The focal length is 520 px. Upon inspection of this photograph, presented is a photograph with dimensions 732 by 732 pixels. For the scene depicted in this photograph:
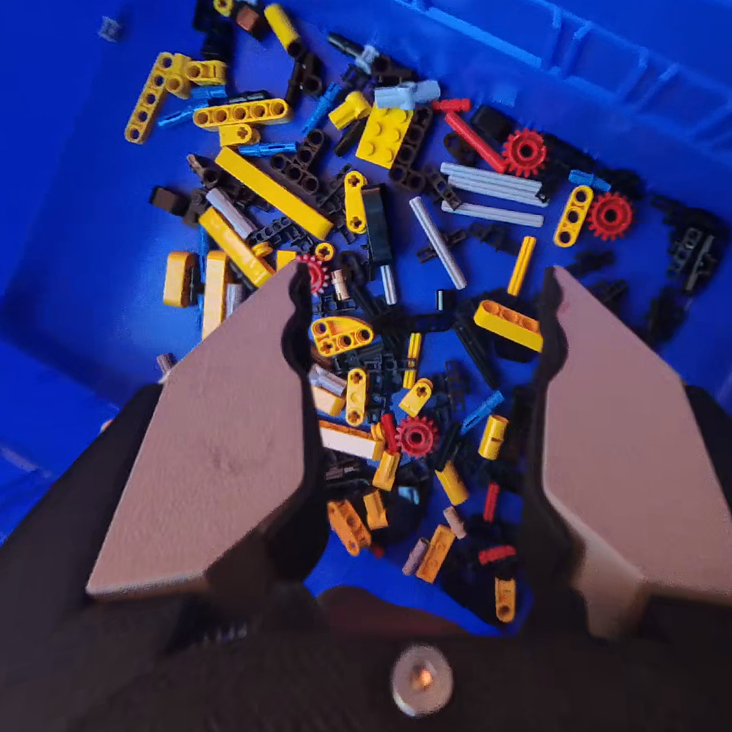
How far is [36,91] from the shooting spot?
21.0 cm

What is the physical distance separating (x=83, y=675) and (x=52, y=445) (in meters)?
0.177

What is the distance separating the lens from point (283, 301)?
0.115 metres

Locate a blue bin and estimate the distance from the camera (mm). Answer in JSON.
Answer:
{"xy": [580, 30], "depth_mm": 114}

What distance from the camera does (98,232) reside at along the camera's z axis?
23.7 cm

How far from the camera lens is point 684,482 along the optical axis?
2.78 inches

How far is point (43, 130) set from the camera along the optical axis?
0.728 feet

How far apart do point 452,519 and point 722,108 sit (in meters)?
0.169

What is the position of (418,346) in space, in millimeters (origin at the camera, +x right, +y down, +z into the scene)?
(22, -9, 208)

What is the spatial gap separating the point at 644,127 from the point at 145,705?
166 millimetres

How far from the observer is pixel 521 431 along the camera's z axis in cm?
20.5

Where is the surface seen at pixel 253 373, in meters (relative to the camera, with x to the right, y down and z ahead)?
(-0.019, 0.000, 0.097)

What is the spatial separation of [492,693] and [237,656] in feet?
0.082

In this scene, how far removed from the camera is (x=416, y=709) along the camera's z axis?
54 millimetres

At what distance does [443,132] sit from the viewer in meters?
0.195
